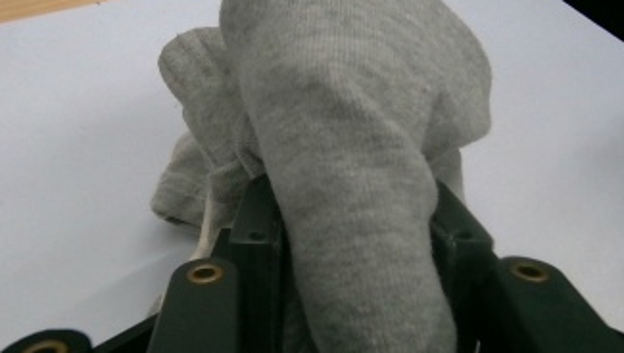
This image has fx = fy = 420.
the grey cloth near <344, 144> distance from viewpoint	7.3 centimetres
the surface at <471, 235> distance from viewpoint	8.1 centimetres
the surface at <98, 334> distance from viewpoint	15.9 centimetres
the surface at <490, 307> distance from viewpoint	7.2 centimetres
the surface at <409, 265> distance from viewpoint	6.7 centimetres
